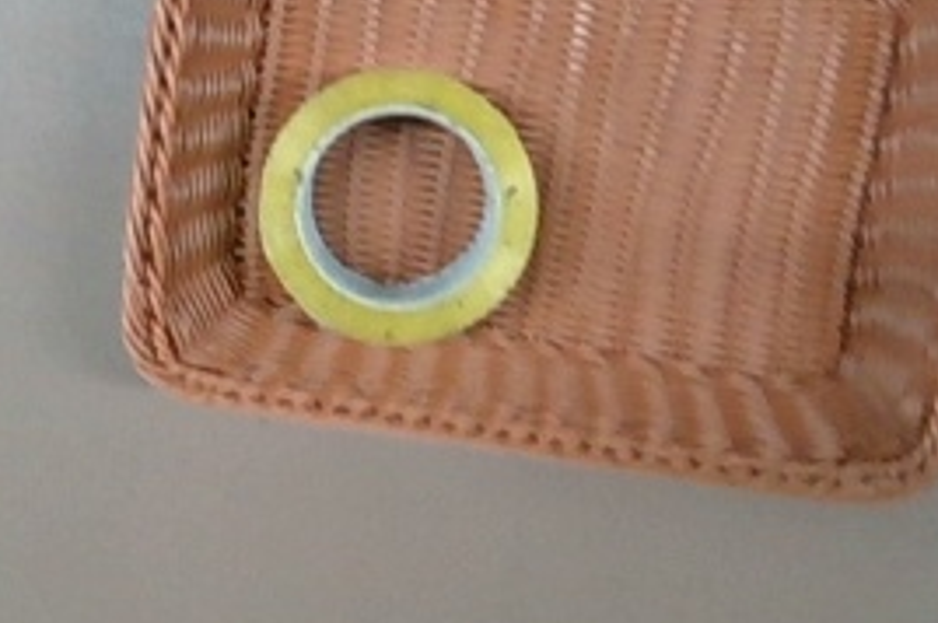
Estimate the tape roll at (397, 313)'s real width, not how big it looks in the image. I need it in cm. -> around 11.3 centimetres
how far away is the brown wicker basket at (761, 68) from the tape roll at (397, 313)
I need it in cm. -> around 19.1 centimetres
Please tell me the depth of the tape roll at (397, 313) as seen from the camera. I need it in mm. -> around 567 millimetres
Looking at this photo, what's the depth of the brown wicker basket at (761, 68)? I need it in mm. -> around 591 millimetres
